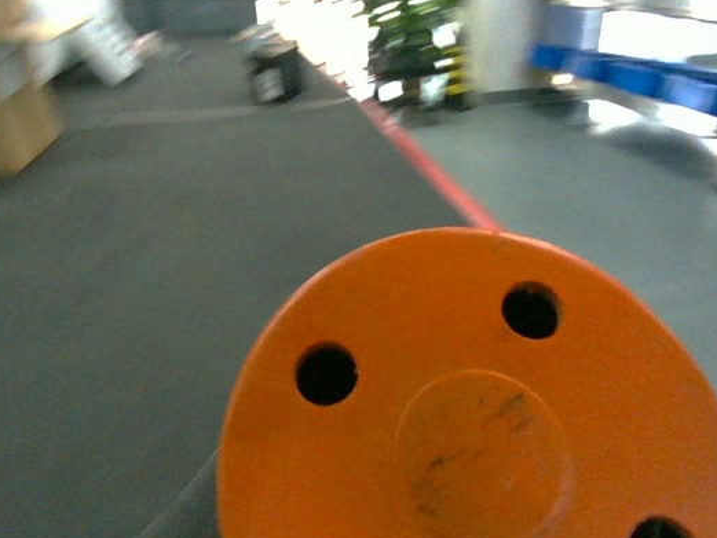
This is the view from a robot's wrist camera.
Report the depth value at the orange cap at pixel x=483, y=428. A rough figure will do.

about 7 centimetres

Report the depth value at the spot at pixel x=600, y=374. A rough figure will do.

about 7 centimetres

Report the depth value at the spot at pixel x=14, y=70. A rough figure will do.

about 107 centimetres

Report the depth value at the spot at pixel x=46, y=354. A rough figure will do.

about 58 centimetres

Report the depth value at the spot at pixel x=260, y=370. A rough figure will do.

about 7 centimetres

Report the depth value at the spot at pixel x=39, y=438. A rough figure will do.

about 48 centimetres

